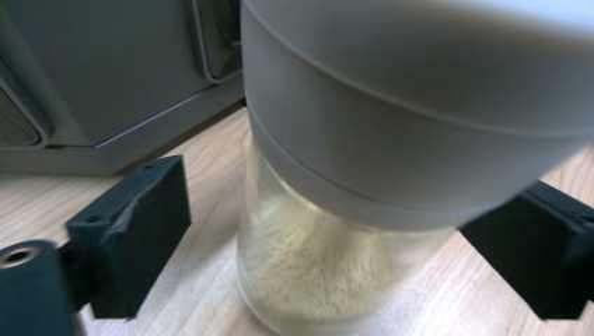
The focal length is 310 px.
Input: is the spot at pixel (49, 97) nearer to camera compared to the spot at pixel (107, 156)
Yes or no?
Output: Yes.
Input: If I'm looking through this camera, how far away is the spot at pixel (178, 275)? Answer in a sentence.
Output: I'd say 12.2 cm.
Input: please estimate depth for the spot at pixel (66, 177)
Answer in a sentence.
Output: It's roughly 14.3 cm from the lens.
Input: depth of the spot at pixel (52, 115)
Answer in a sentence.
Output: That's 10.8 cm.
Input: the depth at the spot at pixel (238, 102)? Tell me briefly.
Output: Roughly 19.0 cm from the viewpoint.
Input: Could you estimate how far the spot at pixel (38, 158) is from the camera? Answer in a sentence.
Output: The depth is 12.7 cm.
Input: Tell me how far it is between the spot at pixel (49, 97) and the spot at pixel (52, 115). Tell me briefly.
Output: Somewhere around 0.9 cm.
